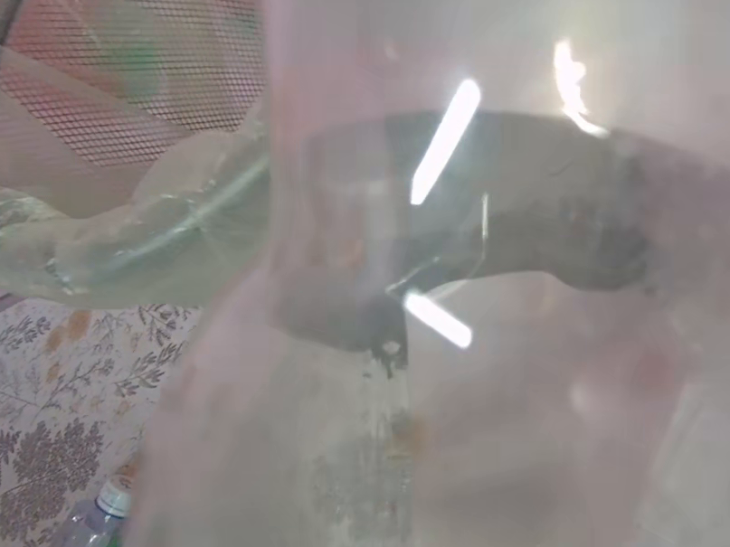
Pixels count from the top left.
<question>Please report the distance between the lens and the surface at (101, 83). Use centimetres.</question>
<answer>33.6 cm.</answer>
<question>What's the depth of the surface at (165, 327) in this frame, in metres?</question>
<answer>0.640 m.</answer>
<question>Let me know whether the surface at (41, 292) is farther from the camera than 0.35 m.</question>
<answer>Nope.</answer>
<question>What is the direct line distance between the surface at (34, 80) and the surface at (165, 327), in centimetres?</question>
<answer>35.7 cm.</answer>
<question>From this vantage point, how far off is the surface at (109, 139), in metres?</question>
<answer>0.336 m.</answer>
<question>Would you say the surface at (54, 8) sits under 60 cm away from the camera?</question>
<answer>Yep.</answer>
